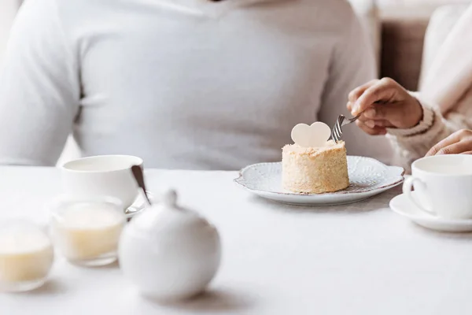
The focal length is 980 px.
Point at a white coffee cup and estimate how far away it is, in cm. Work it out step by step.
Pixel: (102, 177)
Opposite edges: (62, 176), (135, 180)
Size in pixels = sqrt((135 - 62)^2 + (180 - 176)^2) = 73 px
True size ≈ 8.5 cm
Distance from the camera = focal length * true size / size in pixels = 980 * 8.5 / 73 = 114.1 cm
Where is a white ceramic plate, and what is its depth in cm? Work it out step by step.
Pixel: (357, 189)
Opposite edges: (237, 183), (403, 179)
Size in pixels = sqrt((403 - 237)^2 + (183 - 179)^2) = 166 px
True size ≈ 21.5 cm
Distance from the camera = focal length * true size / size in pixels = 980 * 21.5 / 166 = 126.9 cm
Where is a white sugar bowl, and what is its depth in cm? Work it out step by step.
Pixel: (169, 251)
Opposite edges: (127, 225), (212, 278)
Size in pixels = sqrt((212 - 127)^2 + (278 - 225)^2) = 100 px
True size ≈ 9.4 cm
Distance from the camera = focal length * true size / size in pixels = 980 * 9.4 / 100 = 92.1 cm
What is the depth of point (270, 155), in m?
1.71
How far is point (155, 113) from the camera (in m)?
1.67
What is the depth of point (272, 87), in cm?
172.0
